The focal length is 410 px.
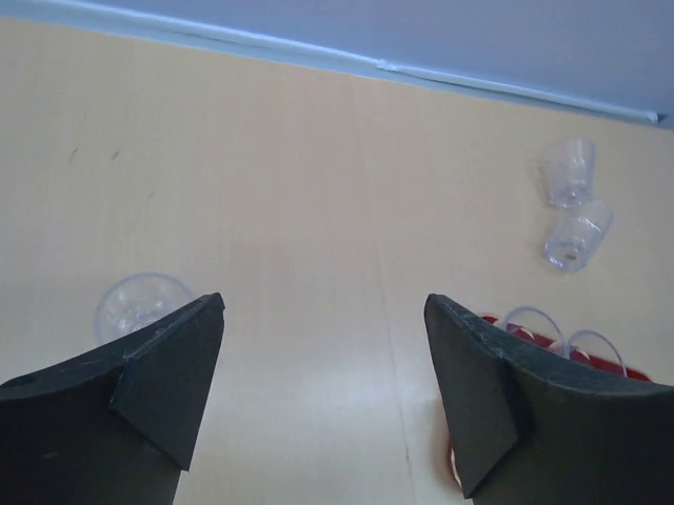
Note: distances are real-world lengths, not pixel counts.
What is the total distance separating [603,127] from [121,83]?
686 mm

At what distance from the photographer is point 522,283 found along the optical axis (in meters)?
0.47

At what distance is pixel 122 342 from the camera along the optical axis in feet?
0.33

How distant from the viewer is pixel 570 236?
1.519ft

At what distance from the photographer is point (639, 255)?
0.55 m

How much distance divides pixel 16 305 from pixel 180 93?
25.6 cm

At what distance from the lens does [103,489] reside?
7.7 centimetres

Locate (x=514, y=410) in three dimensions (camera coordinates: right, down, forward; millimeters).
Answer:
(32, 28, 75)

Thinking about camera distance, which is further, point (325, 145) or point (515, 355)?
point (325, 145)

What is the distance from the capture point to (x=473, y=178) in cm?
51.1

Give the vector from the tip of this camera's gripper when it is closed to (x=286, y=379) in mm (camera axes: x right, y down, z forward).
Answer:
(-38, 85, 195)

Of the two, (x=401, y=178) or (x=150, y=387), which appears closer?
(x=150, y=387)

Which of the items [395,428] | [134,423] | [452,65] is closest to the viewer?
[134,423]

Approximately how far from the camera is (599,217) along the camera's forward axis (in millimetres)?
480

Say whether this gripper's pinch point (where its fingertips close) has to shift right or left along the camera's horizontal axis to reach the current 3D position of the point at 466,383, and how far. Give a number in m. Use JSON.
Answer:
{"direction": "right", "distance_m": 0.038}

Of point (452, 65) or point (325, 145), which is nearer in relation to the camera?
point (325, 145)

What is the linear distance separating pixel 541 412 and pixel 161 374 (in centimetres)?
8.2

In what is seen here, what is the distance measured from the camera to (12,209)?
0.33 m

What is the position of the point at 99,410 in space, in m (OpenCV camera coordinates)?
(-0.043, 0.028, 0.074)

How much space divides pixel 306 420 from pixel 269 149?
271mm

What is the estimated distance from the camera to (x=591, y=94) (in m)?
0.67

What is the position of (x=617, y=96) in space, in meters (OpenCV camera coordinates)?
(0.466, -0.272, 0.683)

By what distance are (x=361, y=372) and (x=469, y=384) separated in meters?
0.27

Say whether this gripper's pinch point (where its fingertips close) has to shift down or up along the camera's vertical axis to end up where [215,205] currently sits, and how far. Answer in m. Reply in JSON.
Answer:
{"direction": "up", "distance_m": 0.066}

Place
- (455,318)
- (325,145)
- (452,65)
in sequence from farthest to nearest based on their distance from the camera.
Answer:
(452,65) > (325,145) > (455,318)

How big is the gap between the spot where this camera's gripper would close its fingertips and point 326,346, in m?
0.23

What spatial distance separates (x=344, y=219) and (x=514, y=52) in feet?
1.24
